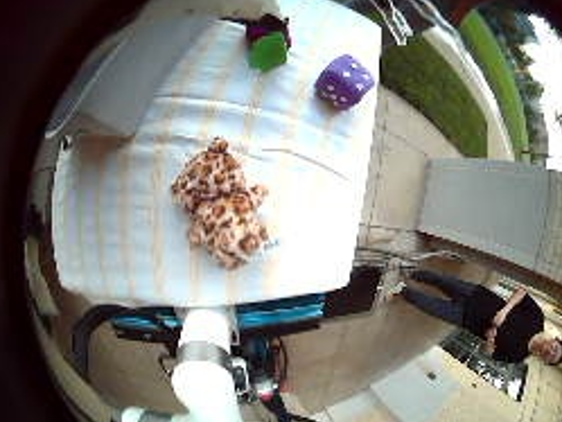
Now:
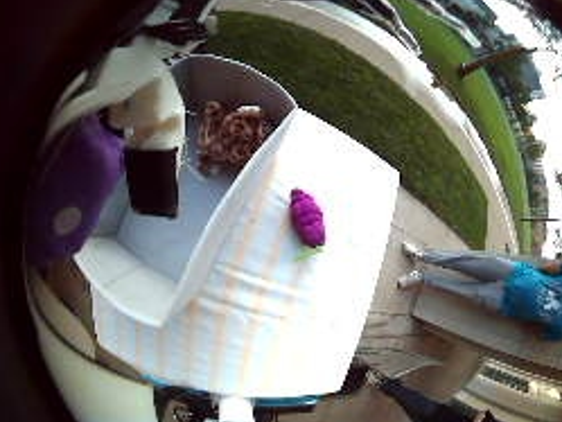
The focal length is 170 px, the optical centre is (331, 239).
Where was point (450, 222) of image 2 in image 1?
[449, 134]
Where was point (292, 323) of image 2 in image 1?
[256, 159]
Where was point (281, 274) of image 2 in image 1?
[235, 92]
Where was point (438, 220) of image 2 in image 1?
[438, 131]
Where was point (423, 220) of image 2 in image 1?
[422, 129]
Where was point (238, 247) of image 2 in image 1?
[183, 74]
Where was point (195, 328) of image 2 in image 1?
[129, 190]
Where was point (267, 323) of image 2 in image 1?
hidden
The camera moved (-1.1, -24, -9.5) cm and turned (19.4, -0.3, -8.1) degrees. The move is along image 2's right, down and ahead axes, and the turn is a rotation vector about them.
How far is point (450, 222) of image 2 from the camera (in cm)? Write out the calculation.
Match in image 1: (449, 134)
Lens distortion: too large to triangulate
Depth by eye ≈ 193.5 cm
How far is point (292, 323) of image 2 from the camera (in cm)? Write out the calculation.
Match in image 1: (256, 159)
Lens distortion: too large to triangulate
Depth by eye ≈ 35.3 cm
